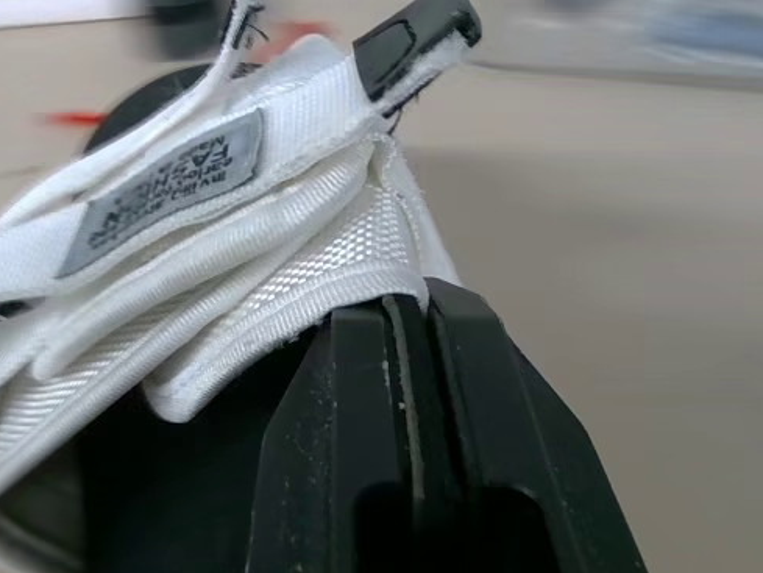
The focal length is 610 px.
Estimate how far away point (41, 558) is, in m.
0.11
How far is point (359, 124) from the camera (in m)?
0.10
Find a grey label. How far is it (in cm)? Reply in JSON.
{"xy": [166, 199], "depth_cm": 10.5}
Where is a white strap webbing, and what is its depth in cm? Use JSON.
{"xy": [205, 252], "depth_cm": 9.5}
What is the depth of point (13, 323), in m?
0.11
